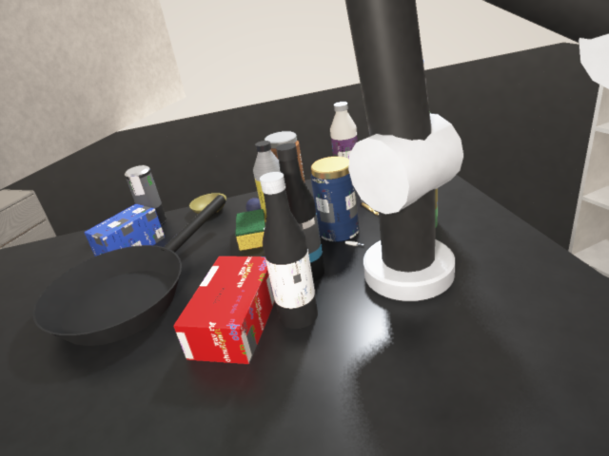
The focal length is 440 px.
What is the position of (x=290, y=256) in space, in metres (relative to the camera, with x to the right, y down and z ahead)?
(-0.018, 0.039, 0.584)

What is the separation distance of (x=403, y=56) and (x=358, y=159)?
143 millimetres

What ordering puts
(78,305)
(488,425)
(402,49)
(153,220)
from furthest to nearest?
(153,220) → (78,305) → (402,49) → (488,425)

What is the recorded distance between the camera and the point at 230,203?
3.443 feet

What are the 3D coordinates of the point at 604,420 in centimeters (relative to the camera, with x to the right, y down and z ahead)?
(31.4, 20.2, 46.1)

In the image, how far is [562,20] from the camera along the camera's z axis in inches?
18.71

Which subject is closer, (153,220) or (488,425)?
(488,425)

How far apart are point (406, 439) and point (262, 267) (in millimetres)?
318

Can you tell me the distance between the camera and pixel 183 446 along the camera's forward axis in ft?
1.66

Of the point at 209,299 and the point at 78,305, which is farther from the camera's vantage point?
the point at 78,305

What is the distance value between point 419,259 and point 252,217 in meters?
0.37

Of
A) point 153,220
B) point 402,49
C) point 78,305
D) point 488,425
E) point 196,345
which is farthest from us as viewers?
point 153,220

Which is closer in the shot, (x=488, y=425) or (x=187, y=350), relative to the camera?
(x=488, y=425)

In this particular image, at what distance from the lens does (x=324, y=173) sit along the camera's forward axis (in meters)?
0.76

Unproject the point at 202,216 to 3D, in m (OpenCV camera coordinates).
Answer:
(-0.203, -0.024, 0.876)

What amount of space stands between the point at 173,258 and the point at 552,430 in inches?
24.32

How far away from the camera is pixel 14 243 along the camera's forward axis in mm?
1778

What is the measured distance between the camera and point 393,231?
2.103 feet

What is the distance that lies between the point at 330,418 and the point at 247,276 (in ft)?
0.80

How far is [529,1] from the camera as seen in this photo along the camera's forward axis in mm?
474

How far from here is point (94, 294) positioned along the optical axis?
2.593 ft

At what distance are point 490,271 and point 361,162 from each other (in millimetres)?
283

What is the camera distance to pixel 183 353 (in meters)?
0.64
